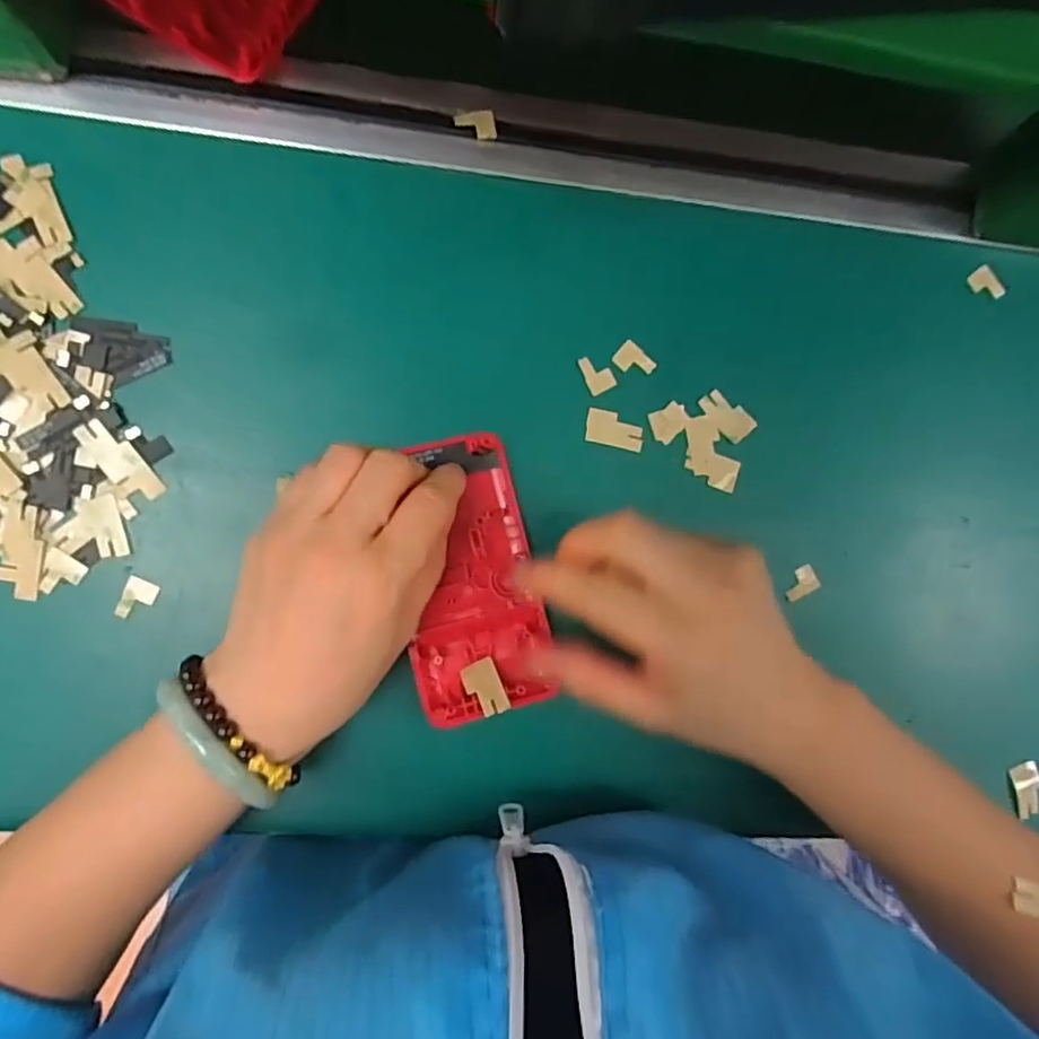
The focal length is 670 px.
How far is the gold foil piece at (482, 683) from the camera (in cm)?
29.3
